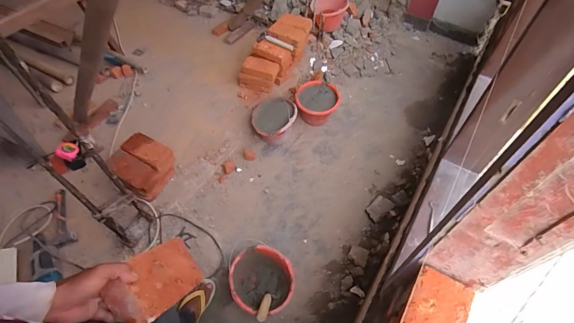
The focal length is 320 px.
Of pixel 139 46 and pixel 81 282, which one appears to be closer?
pixel 81 282

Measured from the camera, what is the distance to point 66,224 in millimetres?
1413

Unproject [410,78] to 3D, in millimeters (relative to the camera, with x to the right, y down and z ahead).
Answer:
(817, -546, 2095)

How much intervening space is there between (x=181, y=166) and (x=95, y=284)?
1210 millimetres

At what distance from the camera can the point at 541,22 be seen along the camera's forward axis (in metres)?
0.717

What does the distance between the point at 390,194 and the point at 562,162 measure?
130.2 cm

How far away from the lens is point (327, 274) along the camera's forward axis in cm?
138.4

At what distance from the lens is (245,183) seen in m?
1.649

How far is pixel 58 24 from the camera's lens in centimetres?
222.7

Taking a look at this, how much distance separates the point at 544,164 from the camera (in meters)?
0.346

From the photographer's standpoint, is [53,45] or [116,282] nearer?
[116,282]

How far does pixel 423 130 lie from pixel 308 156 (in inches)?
28.65

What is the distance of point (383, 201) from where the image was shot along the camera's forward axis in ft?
5.183

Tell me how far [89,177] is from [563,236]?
1.848m

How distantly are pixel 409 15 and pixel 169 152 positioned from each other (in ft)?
6.777

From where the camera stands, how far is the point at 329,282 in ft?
4.477

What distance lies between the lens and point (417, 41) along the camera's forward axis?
2.423m

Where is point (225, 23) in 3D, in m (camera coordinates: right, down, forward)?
(-0.458, -1.024, 2.354)

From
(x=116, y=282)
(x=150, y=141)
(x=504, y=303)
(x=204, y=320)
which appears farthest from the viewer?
(x=504, y=303)

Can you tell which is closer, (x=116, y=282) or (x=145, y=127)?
(x=116, y=282)

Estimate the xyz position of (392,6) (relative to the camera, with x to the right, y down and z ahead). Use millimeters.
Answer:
(817, -1198, 2451)

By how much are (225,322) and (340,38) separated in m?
1.891

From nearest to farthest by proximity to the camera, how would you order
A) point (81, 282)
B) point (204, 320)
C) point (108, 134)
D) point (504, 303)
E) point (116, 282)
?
point (81, 282) < point (116, 282) < point (204, 320) < point (108, 134) < point (504, 303)
